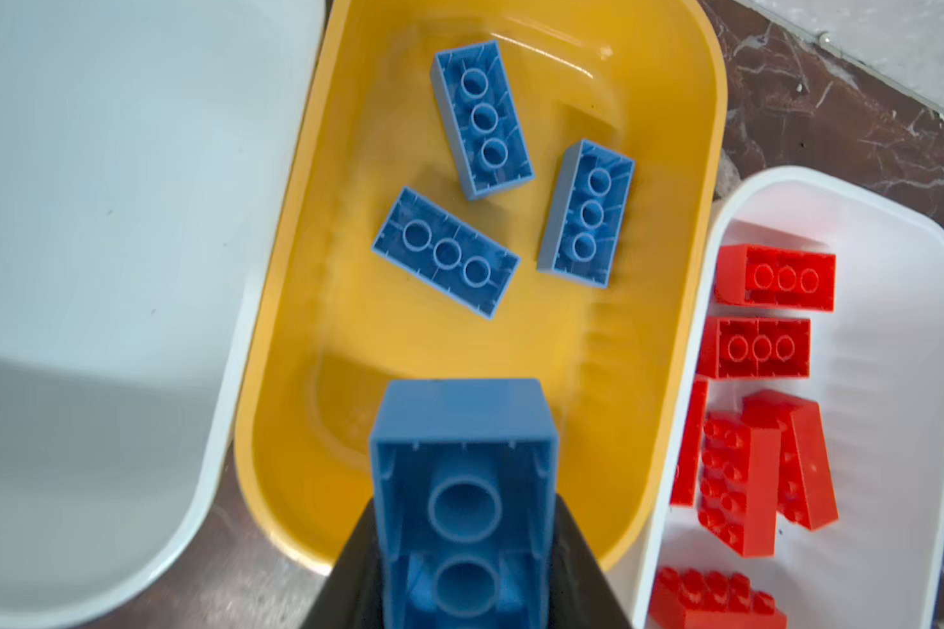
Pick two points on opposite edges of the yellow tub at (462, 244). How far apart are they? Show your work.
Real size ≈ 16.4 cm
Edges: (284, 205), (693, 296)
Apparent size = sqrt((693 - 284)^2 + (296 - 205)^2) = 419 px
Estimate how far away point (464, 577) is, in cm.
7.6
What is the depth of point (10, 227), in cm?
18.3
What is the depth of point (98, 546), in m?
0.156
